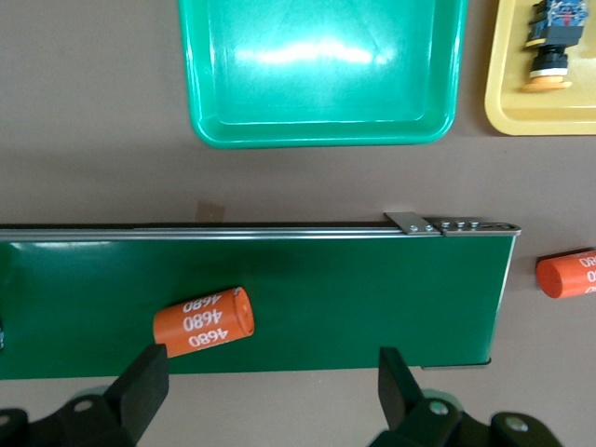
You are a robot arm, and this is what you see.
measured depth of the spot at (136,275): 331 millimetres
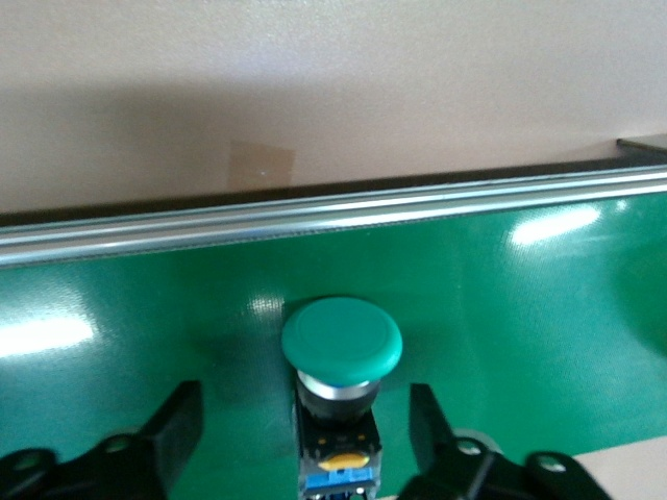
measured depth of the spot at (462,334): 164 millimetres
